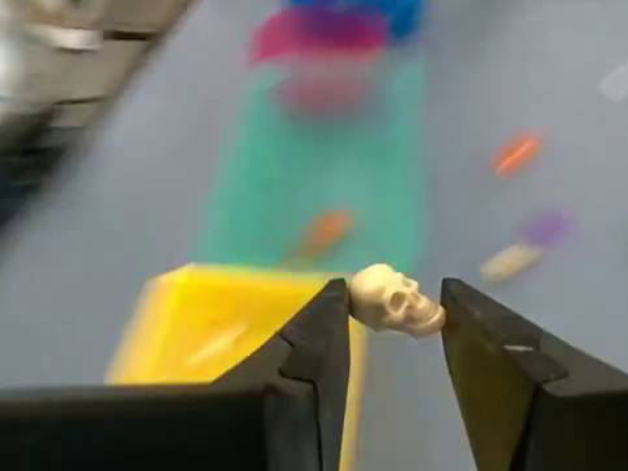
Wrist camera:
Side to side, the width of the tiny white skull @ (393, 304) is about 0.6 inches.
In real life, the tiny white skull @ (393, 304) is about 1.0 inches long.
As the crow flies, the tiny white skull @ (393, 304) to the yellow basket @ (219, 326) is 8.1 inches.
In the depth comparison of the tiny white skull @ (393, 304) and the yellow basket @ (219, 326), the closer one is the tiny white skull.
